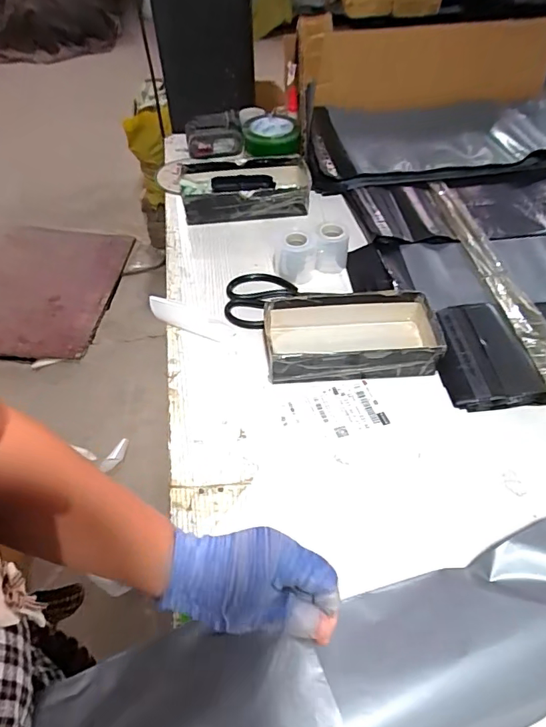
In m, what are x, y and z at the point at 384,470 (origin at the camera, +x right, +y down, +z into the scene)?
(0.124, 0.119, 0.514)

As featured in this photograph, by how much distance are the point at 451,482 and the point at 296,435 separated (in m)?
0.177

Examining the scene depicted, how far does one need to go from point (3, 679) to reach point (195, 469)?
0.980 feet

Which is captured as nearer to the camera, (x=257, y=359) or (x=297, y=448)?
(x=297, y=448)

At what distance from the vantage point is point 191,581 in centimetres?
32.3

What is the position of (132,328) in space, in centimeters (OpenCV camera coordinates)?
(-54.0, -13.5, 178.1)

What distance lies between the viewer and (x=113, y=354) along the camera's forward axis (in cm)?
169.3

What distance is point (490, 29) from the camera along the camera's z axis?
107.1cm

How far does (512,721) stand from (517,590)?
0.303 ft

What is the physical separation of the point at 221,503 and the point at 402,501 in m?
0.193

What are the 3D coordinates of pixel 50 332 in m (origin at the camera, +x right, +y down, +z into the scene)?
(-0.830, -0.116, 1.727)

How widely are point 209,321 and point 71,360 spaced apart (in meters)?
1.180

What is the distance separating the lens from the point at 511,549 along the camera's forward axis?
41.4 centimetres

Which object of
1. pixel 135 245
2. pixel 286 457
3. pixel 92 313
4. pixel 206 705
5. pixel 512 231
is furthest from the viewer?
pixel 135 245

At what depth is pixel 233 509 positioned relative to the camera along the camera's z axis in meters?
0.490

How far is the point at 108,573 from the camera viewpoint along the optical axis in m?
0.335

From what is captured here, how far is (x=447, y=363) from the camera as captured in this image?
597 mm

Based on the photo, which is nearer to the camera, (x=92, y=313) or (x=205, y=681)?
(x=205, y=681)

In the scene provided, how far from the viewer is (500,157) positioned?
0.923m

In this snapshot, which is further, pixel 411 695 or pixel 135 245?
pixel 135 245

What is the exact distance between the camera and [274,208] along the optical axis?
804 millimetres

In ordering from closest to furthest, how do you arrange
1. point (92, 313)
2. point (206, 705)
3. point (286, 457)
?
point (206, 705)
point (286, 457)
point (92, 313)

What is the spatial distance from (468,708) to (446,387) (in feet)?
1.108
